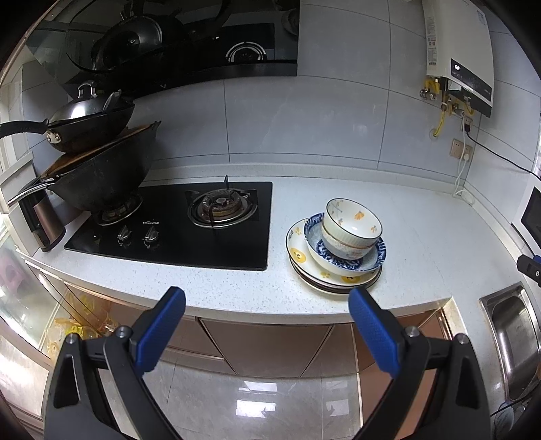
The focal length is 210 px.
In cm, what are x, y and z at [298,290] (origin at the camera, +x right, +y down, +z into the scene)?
(5.8, 12.0, 38.6)

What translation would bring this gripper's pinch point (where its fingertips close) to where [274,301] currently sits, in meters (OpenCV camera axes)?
(0.012, 0.101, 0.238)

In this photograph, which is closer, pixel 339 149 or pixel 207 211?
pixel 207 211

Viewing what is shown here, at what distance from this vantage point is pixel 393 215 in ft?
1.919

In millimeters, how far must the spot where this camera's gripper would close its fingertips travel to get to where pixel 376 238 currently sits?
272

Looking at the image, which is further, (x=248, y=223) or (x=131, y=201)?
(x=131, y=201)

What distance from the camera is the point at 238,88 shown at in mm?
600

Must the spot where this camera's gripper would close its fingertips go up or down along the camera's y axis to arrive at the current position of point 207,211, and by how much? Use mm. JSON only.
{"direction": "up", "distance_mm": 82}

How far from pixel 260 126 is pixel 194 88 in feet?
0.950

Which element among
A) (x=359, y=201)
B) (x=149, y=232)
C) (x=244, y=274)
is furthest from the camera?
(x=359, y=201)

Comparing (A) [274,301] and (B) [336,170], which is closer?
(A) [274,301]

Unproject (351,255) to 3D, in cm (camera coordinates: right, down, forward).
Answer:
(15.0, 4.9, 35.0)

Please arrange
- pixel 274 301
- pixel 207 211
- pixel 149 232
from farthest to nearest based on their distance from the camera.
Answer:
pixel 207 211, pixel 149 232, pixel 274 301

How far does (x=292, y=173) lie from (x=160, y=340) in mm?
765

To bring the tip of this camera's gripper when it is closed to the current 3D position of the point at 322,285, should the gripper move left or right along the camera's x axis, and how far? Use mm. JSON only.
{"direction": "right", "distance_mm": 93}

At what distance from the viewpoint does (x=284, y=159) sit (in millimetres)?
766

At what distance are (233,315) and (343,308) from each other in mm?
206

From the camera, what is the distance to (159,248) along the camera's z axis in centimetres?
47.1

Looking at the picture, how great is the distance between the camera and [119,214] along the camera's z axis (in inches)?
23.32

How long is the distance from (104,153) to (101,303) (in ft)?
1.392

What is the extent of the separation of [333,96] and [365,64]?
0.617 ft

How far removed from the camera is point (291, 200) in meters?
0.650

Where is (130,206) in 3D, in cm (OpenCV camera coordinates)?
(-49.6, -7.7, 62.6)

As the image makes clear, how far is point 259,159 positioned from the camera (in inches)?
30.38

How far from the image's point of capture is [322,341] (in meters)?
0.462

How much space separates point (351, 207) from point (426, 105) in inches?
26.02

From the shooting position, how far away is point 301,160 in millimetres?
765
